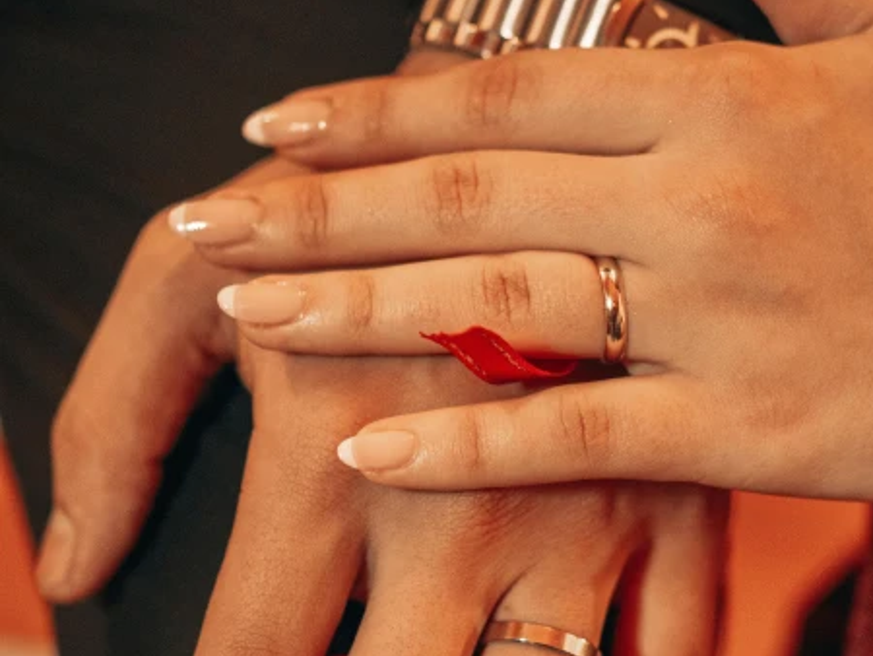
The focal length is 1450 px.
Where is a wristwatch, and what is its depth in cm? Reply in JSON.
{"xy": [551, 18], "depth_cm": 27.7}
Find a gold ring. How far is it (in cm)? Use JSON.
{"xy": [546, 641], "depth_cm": 26.1}
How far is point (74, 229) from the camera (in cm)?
31.7
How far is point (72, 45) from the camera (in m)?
0.33
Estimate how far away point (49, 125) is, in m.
0.32
